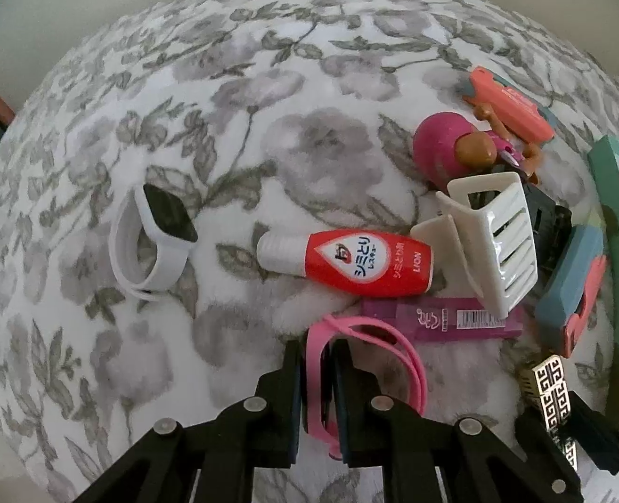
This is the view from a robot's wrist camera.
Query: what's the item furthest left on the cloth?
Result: a white watch with a dark screen
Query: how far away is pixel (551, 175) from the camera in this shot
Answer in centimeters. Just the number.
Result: 13.9
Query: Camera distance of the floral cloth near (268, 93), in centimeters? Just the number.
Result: 17.9
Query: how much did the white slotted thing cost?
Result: Can't tell its price from the photo.
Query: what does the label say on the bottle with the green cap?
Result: The bottle's cap is white, not green, and its red label has Japanese text and the word LION.
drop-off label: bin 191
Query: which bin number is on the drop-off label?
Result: It's bin 191.
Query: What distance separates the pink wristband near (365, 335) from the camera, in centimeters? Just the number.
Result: 10.4
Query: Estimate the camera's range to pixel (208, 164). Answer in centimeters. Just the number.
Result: 16.3
